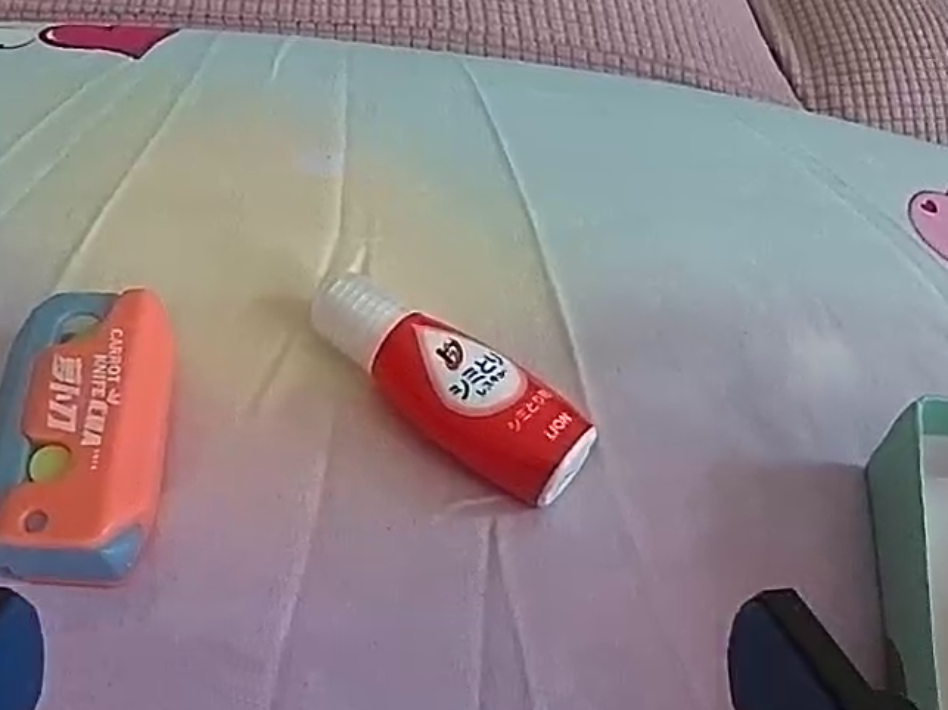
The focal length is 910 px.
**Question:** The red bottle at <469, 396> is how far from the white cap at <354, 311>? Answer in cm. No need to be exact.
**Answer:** 4cm

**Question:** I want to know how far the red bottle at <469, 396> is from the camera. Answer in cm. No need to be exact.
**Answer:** It's 20cm away.

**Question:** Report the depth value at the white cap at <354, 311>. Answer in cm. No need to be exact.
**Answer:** I'd say 22cm.

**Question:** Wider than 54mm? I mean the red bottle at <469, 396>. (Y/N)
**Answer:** N

